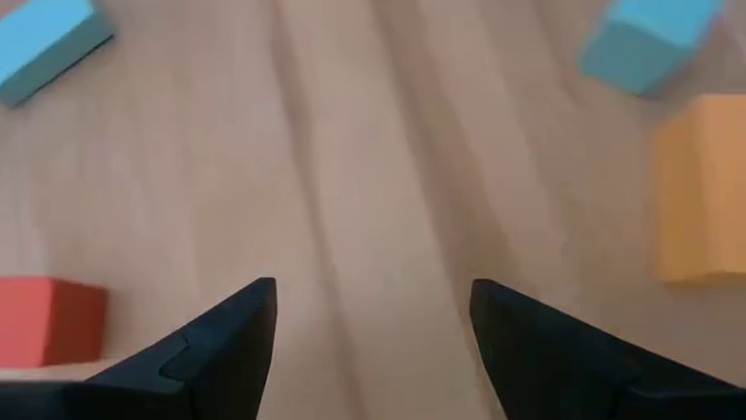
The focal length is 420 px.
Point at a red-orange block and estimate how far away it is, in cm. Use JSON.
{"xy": [36, 315], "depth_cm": 13.6}
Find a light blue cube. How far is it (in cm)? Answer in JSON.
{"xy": [27, 47], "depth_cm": 18.2}
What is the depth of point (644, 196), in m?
0.159
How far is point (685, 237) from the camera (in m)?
0.138
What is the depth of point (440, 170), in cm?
16.8
